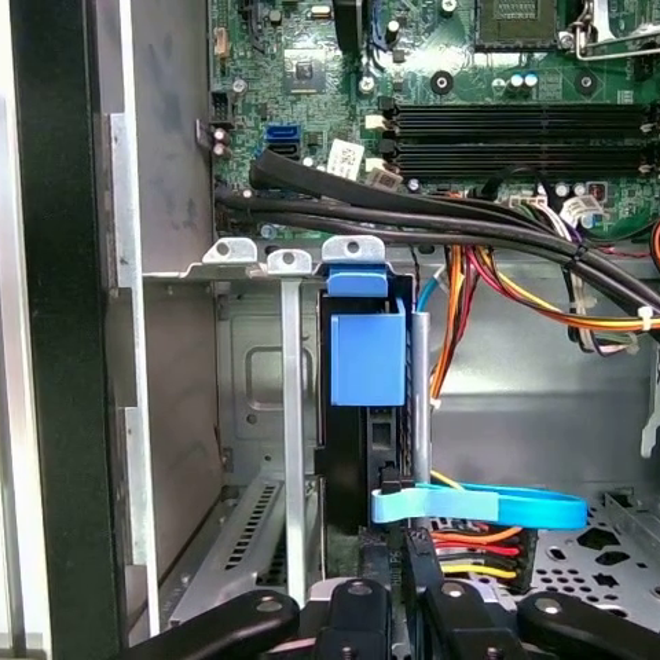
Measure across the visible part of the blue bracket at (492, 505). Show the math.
Real size ~ 6.3 cm
Edges: (371, 501), (586, 509)
Apparent size = sqrt((586 - 371)**2 + (509 - 501)**2) = 215 px
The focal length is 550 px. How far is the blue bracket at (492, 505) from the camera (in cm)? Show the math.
Depth = focal length * real size / apparent size = 550 * 6.3 / 215 = 16.1 cm
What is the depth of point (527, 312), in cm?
31.1
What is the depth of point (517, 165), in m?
0.272
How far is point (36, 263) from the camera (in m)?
0.134
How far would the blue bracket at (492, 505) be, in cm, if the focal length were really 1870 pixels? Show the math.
Depth = focal length * real size / apparent size = 1870 * 6.3 / 215 = 54.8 cm
